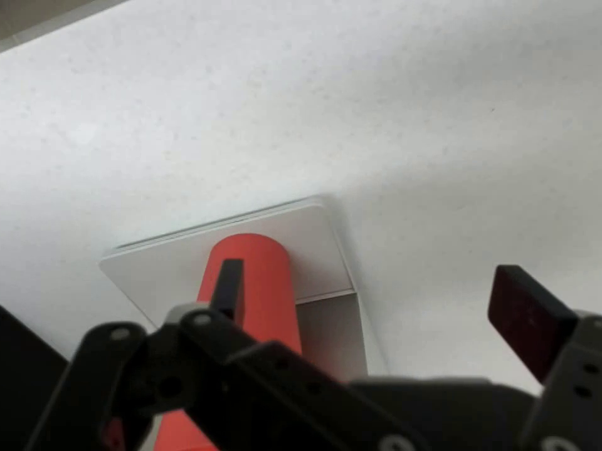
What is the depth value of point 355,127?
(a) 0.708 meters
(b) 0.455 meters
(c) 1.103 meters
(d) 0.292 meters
(d) 0.292 meters
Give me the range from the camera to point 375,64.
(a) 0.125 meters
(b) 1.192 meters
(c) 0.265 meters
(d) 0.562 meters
(c) 0.265 meters
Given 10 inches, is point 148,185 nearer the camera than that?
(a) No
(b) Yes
(a) No
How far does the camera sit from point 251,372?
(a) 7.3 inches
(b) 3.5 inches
(b) 3.5 inches
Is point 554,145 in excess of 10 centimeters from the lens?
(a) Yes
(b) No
(a) Yes
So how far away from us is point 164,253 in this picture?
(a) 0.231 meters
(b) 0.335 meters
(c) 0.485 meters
(b) 0.335 meters
